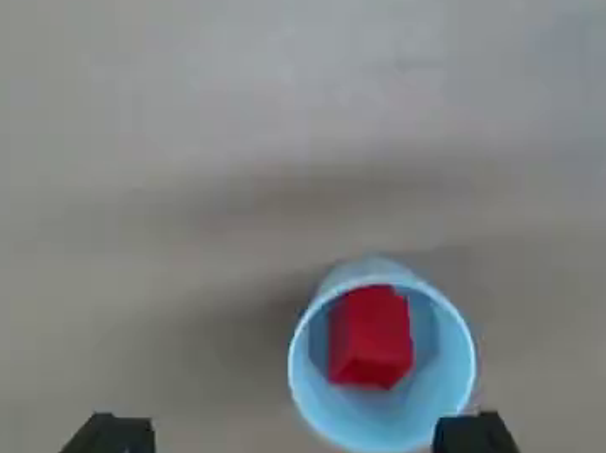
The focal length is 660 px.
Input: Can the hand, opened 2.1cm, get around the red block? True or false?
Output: False
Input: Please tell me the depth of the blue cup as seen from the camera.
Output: 29.8cm
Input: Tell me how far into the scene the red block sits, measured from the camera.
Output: 29.2cm
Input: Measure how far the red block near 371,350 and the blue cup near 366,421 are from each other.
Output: 3.4cm
